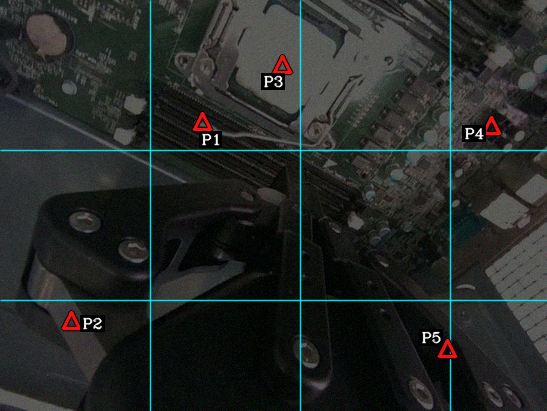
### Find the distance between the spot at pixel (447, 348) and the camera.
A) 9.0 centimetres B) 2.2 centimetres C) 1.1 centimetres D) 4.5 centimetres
A)

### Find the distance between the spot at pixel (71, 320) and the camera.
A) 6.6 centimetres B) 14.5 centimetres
A)

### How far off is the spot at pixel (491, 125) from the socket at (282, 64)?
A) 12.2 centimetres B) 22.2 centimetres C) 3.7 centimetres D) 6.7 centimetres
A)

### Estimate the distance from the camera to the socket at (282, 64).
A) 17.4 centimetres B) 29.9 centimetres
A)

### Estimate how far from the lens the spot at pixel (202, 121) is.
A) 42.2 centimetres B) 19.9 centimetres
B)

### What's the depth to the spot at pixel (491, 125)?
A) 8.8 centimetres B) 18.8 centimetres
B)

